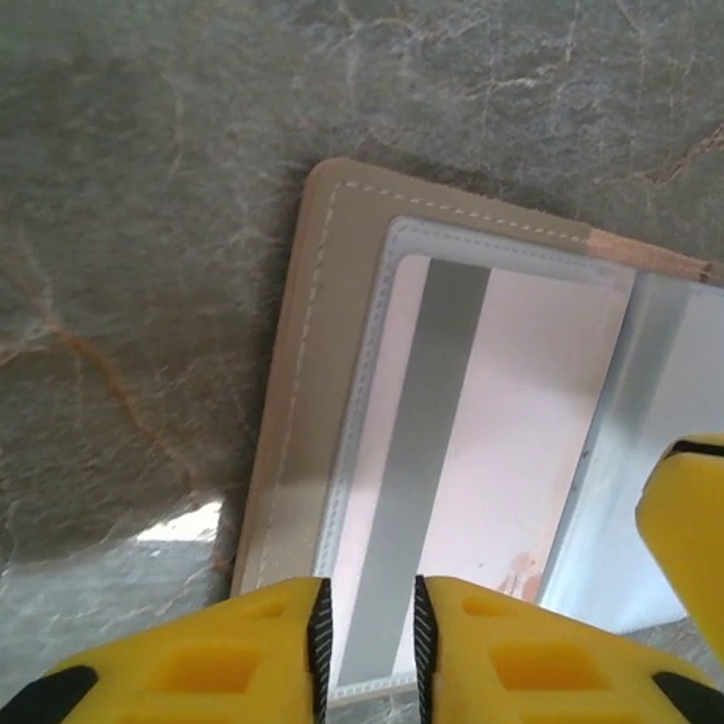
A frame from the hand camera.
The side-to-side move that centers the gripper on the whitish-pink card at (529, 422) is 1.3 in right.
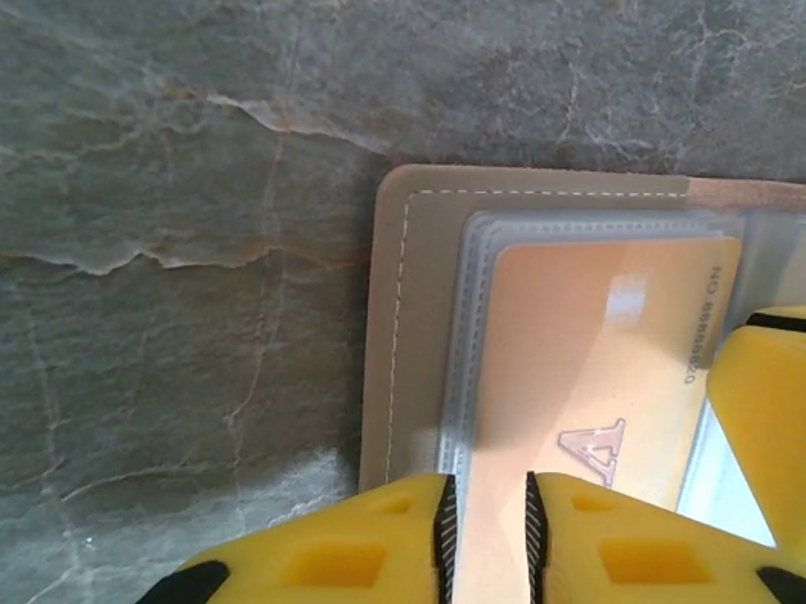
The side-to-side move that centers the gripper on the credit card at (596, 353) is 0.7 in right.
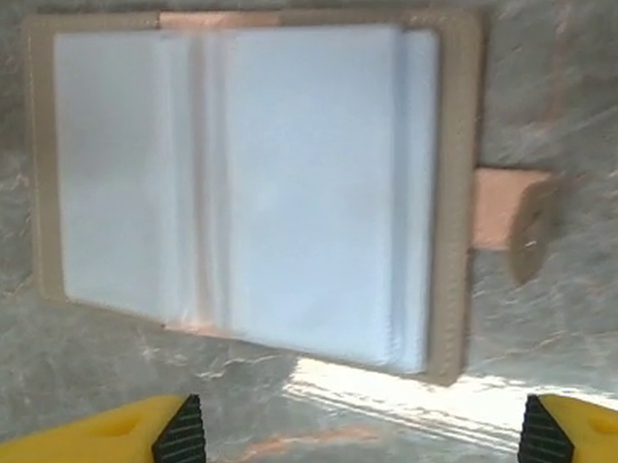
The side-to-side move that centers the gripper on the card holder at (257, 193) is 1.2 in left.
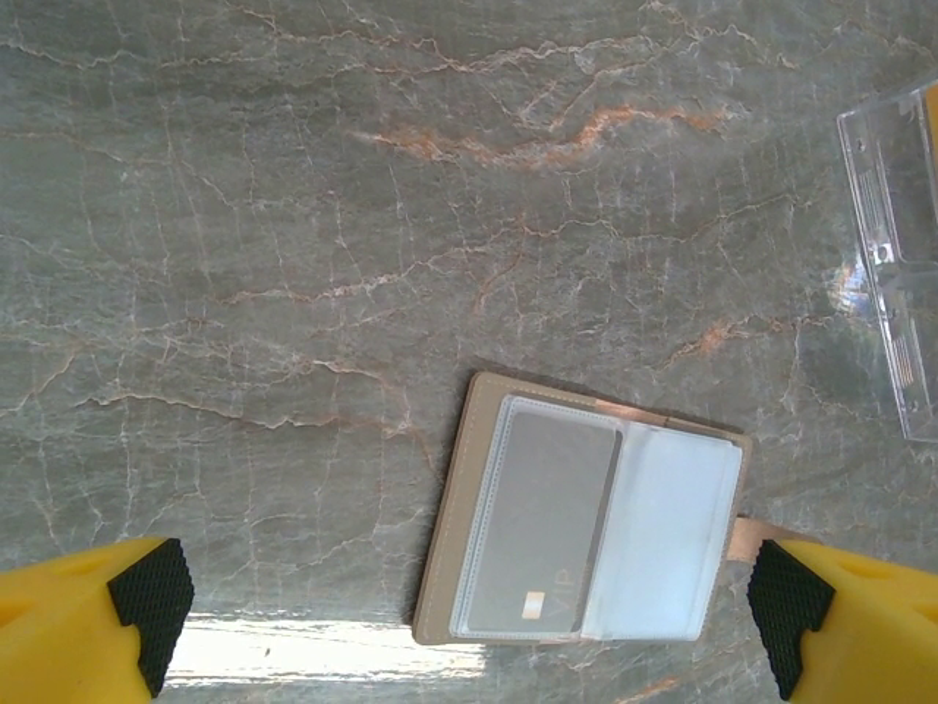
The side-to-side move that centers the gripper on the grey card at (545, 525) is 1.2 in right.
